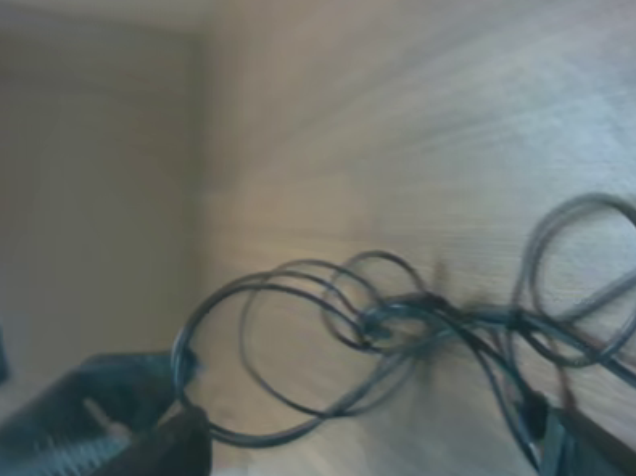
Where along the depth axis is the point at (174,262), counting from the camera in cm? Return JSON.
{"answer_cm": 95.3}
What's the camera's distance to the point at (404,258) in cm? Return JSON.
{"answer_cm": 30.8}
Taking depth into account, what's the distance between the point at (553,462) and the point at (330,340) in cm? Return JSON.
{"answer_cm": 32.5}
